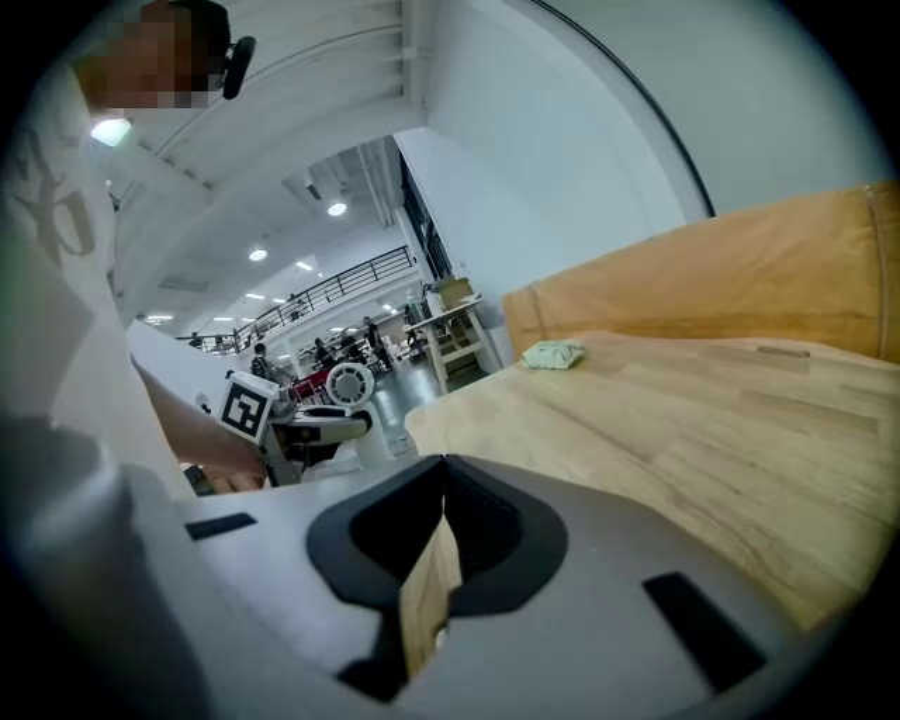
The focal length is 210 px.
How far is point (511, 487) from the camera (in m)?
0.066
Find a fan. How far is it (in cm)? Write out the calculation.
Location: (349, 386)
Opposite edges: (326, 378), (373, 390)
Size in the image = sqrt((373 - 326)^2 + (390 - 378)^2) = 49 px
True size ≈ 6.3 cm
Depth = focal length * true size / size in the image = 210 * 6.3 / 49 = 27.0 cm
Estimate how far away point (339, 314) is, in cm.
527.7
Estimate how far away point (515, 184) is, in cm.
87.3
